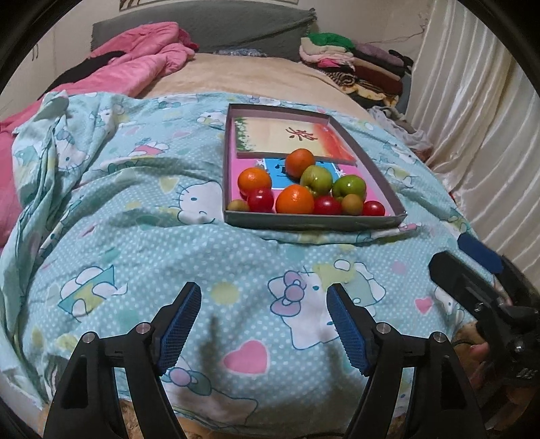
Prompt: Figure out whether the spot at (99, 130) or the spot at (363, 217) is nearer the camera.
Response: the spot at (363, 217)

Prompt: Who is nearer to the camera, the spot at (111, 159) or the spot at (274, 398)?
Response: the spot at (274, 398)

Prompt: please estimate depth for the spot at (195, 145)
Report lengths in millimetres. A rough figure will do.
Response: around 271 millimeters

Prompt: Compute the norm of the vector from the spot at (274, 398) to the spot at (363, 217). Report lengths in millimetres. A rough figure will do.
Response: around 191 millimeters

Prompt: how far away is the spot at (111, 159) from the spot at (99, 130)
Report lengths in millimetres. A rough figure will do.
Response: around 115 millimeters

